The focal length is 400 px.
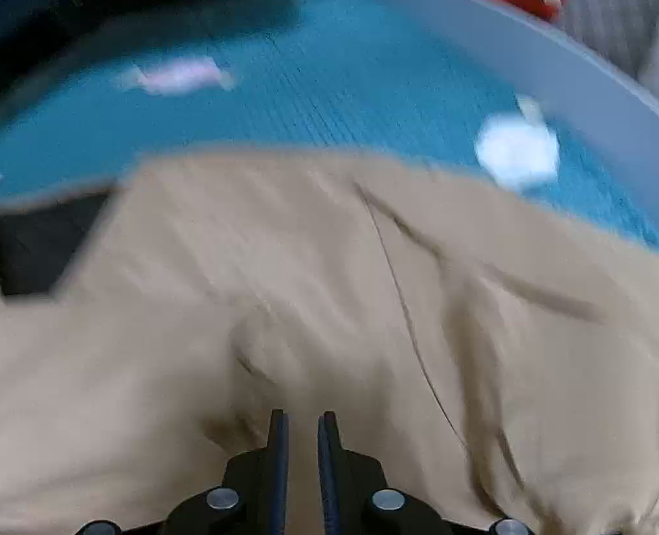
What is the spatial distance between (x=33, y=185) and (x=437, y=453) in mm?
402

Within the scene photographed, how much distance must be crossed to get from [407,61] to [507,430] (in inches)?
15.33

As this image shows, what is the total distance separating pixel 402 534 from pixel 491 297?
12.2 centimetres

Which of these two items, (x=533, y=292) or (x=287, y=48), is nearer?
(x=533, y=292)

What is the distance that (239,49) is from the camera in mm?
435

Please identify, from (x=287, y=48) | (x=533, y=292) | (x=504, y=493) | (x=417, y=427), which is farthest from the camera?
(x=287, y=48)

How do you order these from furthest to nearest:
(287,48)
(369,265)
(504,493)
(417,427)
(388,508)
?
(287,48)
(369,265)
(417,427)
(504,493)
(388,508)

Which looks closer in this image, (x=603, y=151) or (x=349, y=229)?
(x=349, y=229)

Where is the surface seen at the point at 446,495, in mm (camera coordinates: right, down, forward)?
(44, 80, 123)

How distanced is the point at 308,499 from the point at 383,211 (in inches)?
5.72

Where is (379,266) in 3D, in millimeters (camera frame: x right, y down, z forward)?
(24, -1, 194)

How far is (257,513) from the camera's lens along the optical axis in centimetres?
6.9

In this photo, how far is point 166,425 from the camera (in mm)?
142

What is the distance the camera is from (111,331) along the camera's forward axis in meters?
0.173

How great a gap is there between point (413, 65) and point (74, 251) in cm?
36.5

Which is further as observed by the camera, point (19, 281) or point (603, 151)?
point (603, 151)

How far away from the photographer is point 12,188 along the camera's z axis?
309 millimetres

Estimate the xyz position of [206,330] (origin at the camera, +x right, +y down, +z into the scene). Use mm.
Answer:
(-56, 28, 173)

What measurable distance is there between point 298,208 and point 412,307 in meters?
0.083

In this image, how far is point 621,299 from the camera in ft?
0.519

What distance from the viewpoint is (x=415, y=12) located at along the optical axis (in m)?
0.430

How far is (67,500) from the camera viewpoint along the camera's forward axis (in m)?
0.119

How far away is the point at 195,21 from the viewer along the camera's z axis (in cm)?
53.2
